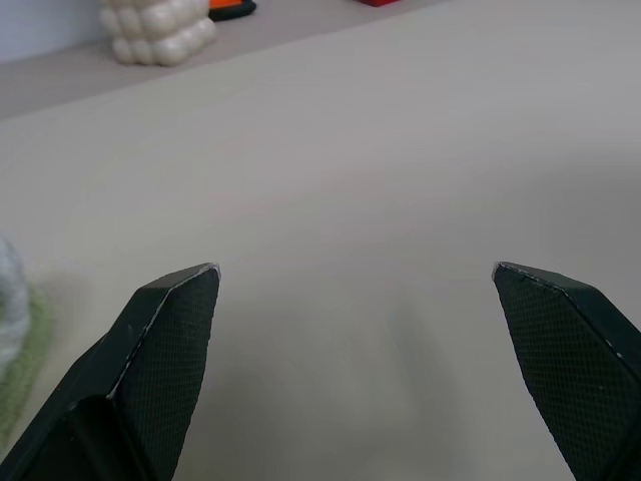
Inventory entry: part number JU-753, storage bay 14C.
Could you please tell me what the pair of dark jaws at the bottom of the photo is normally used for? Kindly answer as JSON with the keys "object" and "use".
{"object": "gripper jaws", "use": "grasping and holding objects"}
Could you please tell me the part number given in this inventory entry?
The part number is JU-753.
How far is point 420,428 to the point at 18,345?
approximately 15.4 cm
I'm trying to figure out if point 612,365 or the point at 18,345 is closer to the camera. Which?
point 612,365
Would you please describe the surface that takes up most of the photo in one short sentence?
It is a smooth, plain, pale greyish-beige surface.
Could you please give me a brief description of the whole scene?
Two dark, textured gripper jaws are held open over a mostly empty, pale surface. A cream-coloured bumpy object sits near the top left beside something orange and black, and a bit of something red shows at the top edge. Something soft-looking in white and green is partly visible at the left edge.
